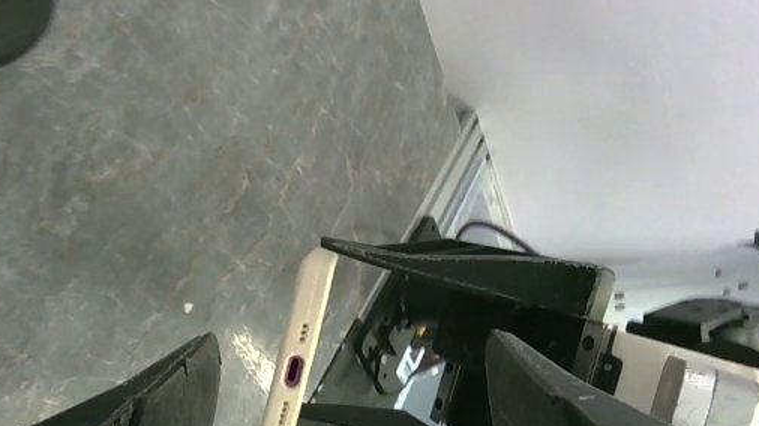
### The cream-cased phone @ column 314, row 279 sideways from the fingers: how far?
1.4 centimetres left

### What advance is still needed to bring the fingertips level with the cream-cased phone?
A: 7.7 centimetres
B: 4.9 centimetres
B: 4.9 centimetres

